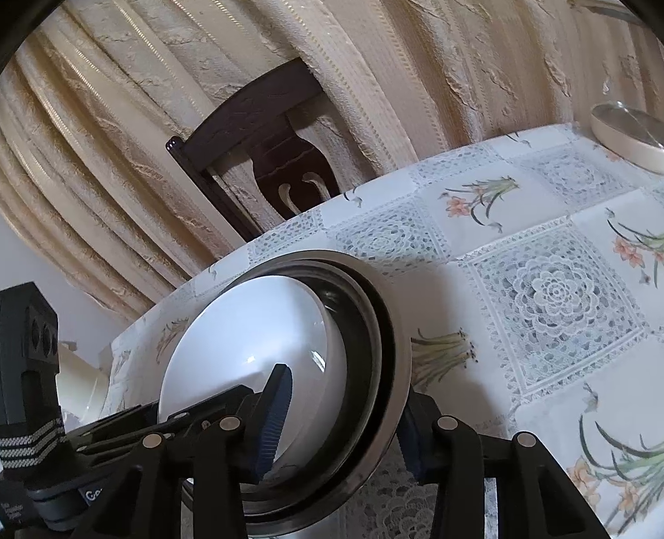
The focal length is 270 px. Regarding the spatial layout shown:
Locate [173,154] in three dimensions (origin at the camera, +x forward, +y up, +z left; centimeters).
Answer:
(51.1, 27.3, 35.9)

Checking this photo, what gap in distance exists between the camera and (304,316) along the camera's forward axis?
5.53 inches

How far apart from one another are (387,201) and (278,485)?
246 mm

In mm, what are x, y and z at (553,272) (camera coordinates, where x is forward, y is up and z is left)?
(126, 3, -133)

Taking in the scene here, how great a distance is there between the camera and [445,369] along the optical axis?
0.127 m

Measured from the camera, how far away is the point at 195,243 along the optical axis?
2.197 ft

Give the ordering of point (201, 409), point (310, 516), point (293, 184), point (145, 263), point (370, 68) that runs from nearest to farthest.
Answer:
1. point (310, 516)
2. point (201, 409)
3. point (370, 68)
4. point (293, 184)
5. point (145, 263)

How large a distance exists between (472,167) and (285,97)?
1.240ft

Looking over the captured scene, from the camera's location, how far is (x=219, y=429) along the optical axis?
0.067 meters

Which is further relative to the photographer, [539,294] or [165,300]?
[165,300]

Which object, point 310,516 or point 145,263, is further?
point 145,263

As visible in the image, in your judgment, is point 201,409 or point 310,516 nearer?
point 310,516

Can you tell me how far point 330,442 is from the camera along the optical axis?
87mm

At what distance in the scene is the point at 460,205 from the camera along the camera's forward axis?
8.16 inches

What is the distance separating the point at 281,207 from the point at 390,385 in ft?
1.857

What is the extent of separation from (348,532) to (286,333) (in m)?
0.117

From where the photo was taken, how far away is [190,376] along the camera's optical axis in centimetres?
15.1

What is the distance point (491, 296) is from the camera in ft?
0.460

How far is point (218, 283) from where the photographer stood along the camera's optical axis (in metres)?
0.326

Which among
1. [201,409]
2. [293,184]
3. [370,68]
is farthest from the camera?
[293,184]

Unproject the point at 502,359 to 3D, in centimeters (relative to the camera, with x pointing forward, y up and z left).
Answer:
(11.3, -4.3, -8.6)

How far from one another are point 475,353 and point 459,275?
2.20 inches

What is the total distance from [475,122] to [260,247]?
0.449m
